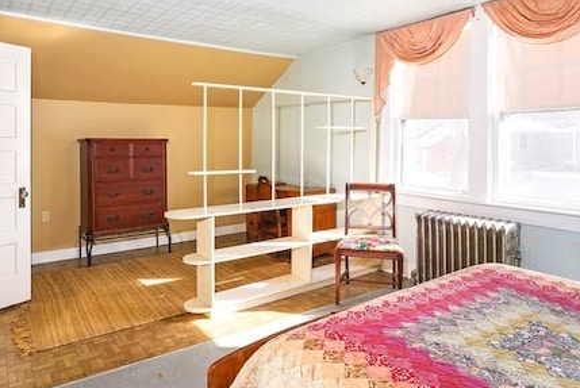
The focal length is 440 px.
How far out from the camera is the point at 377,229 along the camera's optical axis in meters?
3.99

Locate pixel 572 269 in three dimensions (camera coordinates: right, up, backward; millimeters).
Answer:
(1936, -516, -3098)

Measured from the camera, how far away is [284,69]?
5634mm

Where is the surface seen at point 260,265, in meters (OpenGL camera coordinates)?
(-0.31, -0.75, -4.66)

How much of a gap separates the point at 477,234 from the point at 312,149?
234 centimetres

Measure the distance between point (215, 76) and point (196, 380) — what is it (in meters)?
3.82

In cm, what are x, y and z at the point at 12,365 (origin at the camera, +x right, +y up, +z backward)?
(-161, -100, -257)

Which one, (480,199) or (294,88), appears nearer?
(480,199)

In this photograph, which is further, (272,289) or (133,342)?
(272,289)

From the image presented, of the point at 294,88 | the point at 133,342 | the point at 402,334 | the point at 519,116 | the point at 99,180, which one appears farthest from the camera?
the point at 294,88

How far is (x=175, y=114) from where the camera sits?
5.72 m

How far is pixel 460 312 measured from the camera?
1621 mm

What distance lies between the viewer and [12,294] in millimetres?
3468

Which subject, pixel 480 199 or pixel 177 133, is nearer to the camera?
pixel 480 199

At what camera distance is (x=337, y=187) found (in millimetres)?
4924

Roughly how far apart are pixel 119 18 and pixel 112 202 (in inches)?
77.1

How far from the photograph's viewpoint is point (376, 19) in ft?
12.7

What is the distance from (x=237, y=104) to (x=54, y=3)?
119 inches

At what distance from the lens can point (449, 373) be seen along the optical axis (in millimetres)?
1197

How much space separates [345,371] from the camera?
1.20 metres

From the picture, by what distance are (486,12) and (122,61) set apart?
136 inches

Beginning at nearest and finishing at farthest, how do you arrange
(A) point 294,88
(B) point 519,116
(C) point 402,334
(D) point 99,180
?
(C) point 402,334 < (B) point 519,116 < (D) point 99,180 < (A) point 294,88

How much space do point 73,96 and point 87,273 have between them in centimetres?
197
